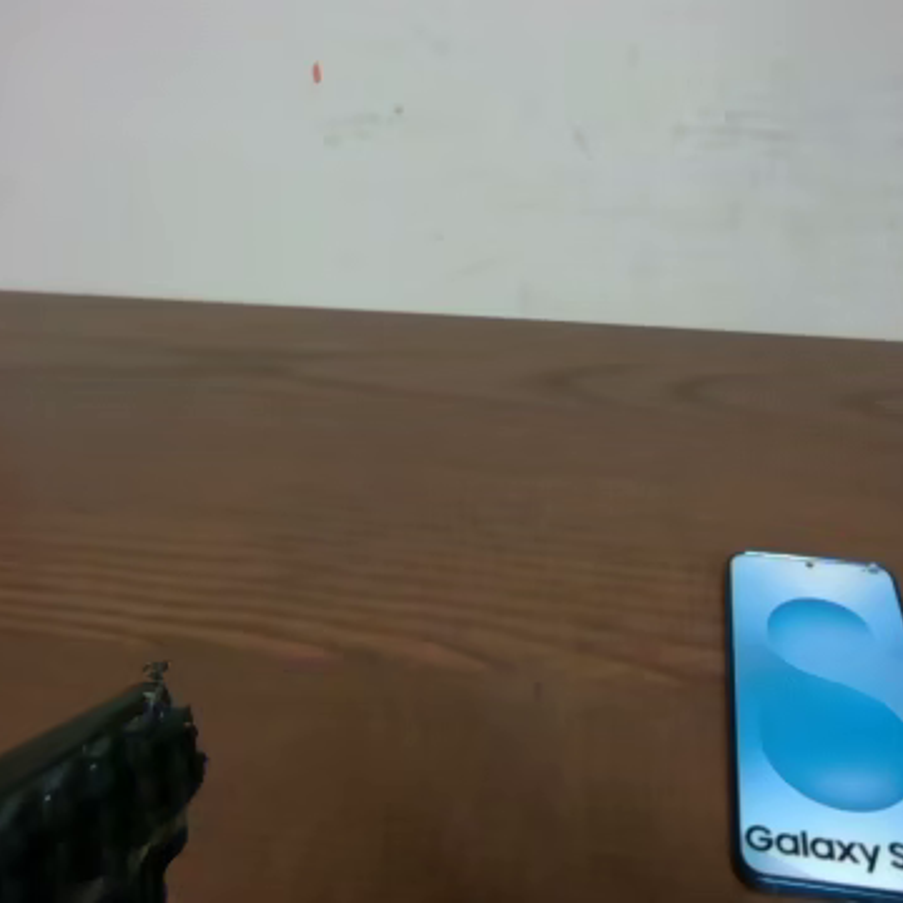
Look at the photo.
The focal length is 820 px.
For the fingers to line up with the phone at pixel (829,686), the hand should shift 3.9 in right.
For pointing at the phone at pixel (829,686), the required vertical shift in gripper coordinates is down.
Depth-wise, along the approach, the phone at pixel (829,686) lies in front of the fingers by 6.5 in.
